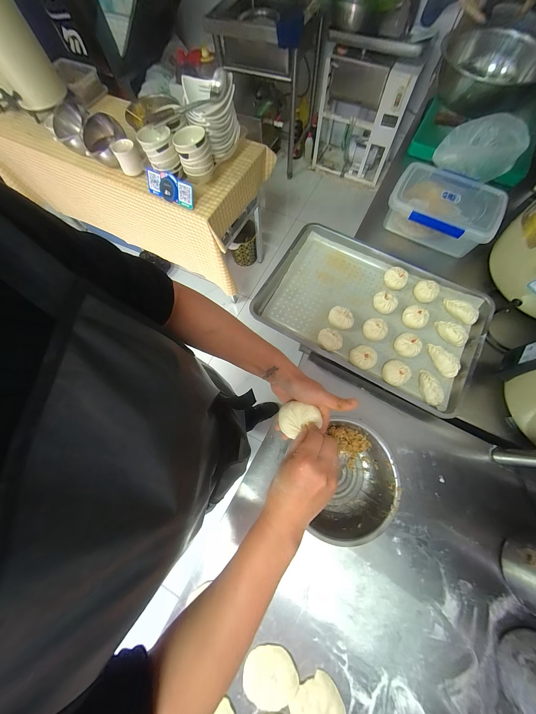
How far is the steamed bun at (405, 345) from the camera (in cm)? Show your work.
Edges: (392, 345), (422, 345)
True span ≈ 8.0 cm
Span in the image = 422 - 392 = 30 px
Focal length ≈ 240 px
Depth = focal length * true span / span in the image = 240 * 8.0 / 30 = 64.0 cm
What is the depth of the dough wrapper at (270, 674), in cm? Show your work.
Edges: (269, 644), (269, 712)
True span ≈ 13.0 cm
Span in the image = 712 - 644 = 68 px
Depth = focal length * true span / span in the image = 240 * 13.0 / 68 = 45.9 cm
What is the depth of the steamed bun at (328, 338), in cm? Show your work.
Edges: (317, 339), (343, 339)
True span ≈ 7.1 cm
Span in the image = 343 - 317 = 26 px
Depth = focal length * true span / span in the image = 240 * 7.1 / 26 = 65.5 cm
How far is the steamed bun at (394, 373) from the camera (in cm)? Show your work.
Edges: (381, 373), (411, 373)
True span ≈ 7.8 cm
Span in the image = 411 - 381 = 30 px
Depth = focal length * true span / span in the image = 240 * 7.8 / 30 = 62.4 cm
